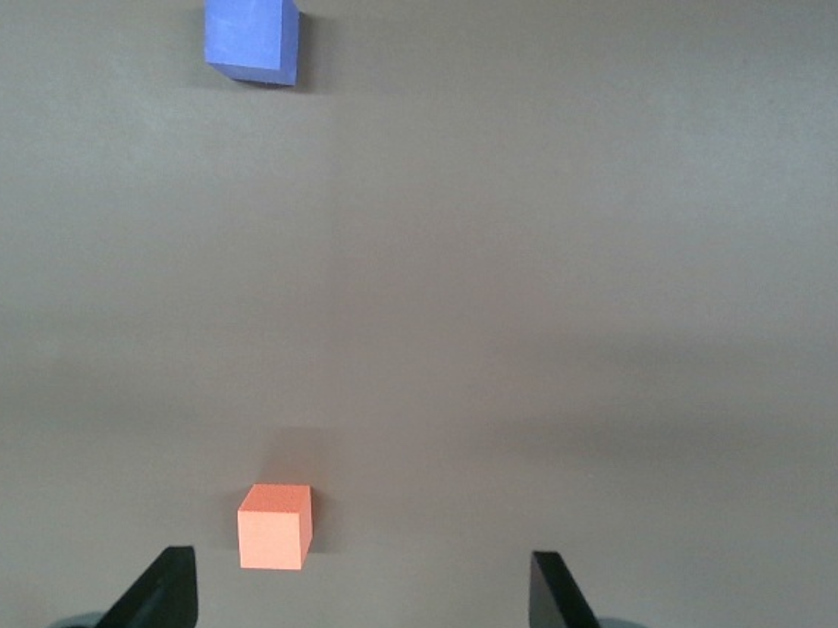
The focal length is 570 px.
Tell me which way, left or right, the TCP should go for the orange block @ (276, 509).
left
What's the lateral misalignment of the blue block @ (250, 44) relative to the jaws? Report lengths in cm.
10.7 cm to the left
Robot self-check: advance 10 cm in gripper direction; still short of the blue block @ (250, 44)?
yes
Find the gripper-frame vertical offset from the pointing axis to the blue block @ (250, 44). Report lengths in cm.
26.7 cm up
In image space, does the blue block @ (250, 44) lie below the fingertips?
no
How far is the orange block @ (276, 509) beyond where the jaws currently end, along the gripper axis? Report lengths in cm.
38.2 cm
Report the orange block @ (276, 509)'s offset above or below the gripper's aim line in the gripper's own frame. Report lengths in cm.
13.8 cm down
